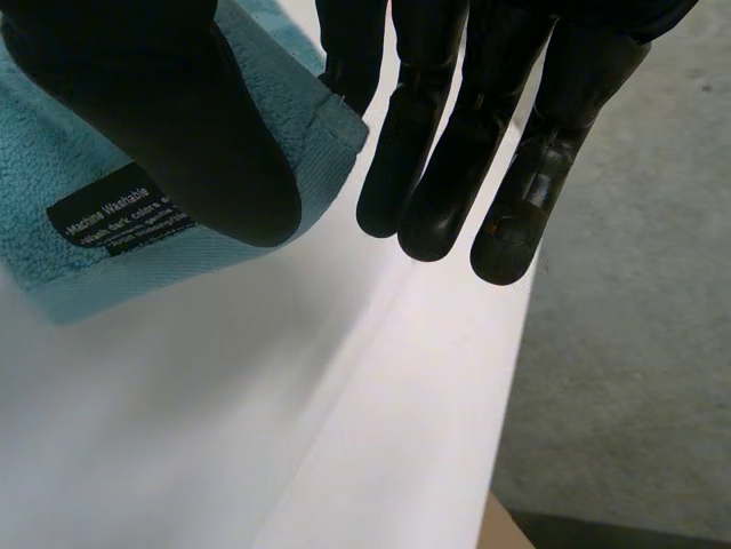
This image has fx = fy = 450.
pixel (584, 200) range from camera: 68.0 cm
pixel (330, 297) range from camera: 25.3 cm
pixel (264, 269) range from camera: 22.7 cm
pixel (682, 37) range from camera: 53.0 cm
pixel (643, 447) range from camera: 88.6 cm
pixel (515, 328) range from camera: 40.6 cm
